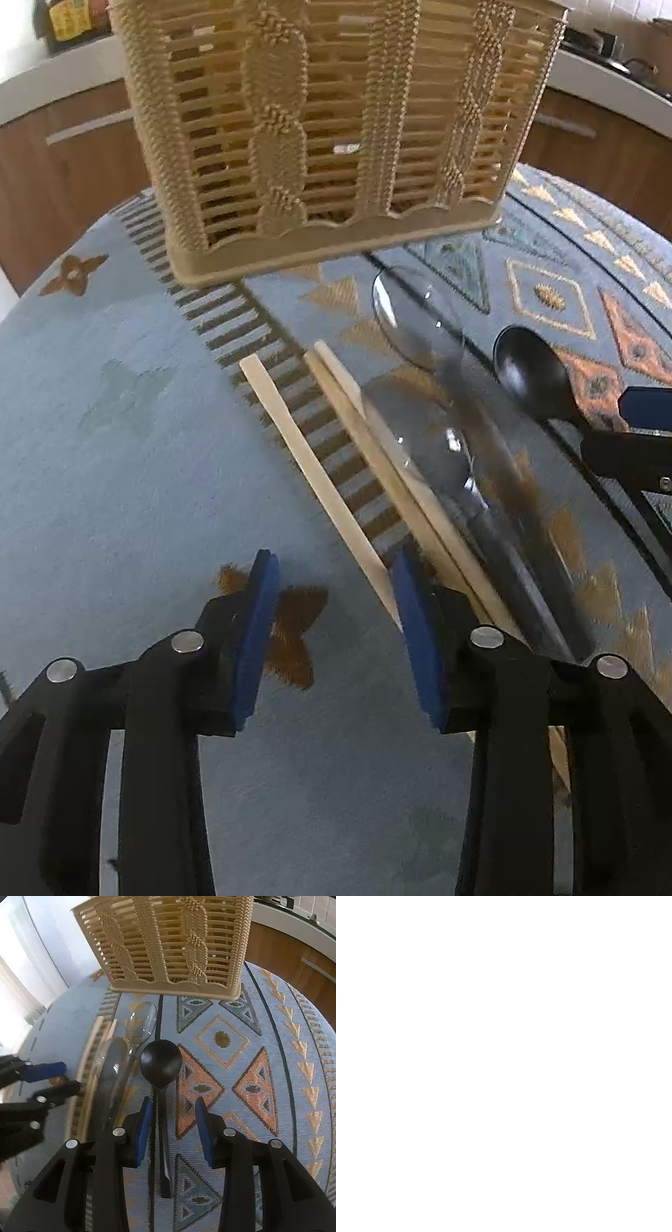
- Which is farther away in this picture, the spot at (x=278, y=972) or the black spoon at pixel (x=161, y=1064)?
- the spot at (x=278, y=972)
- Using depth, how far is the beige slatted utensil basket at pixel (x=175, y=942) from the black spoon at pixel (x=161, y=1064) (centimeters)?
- about 11.8 cm
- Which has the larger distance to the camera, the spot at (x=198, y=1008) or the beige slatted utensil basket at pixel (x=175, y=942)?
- the spot at (x=198, y=1008)
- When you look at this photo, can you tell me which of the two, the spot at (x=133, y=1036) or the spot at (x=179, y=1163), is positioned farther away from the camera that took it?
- the spot at (x=133, y=1036)
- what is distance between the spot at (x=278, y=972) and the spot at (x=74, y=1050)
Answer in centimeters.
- about 46.8 cm
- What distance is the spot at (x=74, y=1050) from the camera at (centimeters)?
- about 18.2 cm
